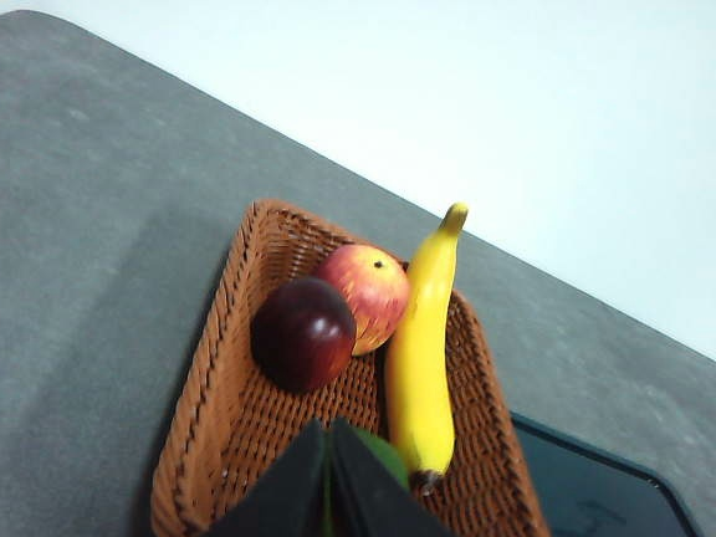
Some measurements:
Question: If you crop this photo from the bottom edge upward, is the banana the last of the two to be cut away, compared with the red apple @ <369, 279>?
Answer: no

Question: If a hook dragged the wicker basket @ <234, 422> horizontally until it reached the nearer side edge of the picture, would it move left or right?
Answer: left

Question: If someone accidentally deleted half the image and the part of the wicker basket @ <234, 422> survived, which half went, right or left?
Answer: right

